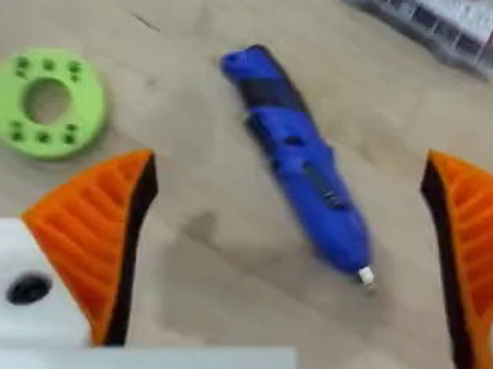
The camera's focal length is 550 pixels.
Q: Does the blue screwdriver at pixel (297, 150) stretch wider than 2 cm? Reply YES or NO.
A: YES.
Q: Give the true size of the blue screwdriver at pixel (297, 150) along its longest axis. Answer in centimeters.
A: 23.1 cm.
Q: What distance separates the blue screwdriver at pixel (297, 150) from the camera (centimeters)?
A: 45.0 cm.
